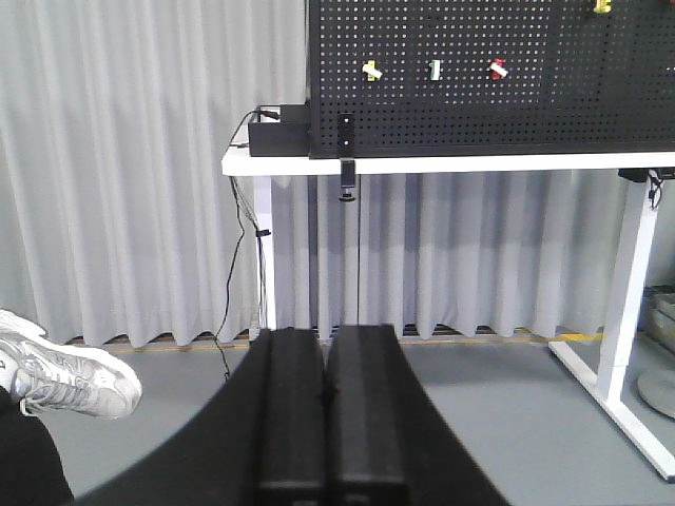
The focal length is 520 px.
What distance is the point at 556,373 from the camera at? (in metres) 1.837 metres
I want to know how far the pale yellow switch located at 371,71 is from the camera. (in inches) 39.9 inches
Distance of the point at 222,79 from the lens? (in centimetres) 172.8 centimetres
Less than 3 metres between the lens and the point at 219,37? yes
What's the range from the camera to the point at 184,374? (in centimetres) 181.7 centimetres
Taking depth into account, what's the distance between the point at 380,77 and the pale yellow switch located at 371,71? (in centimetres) 2.4 centimetres
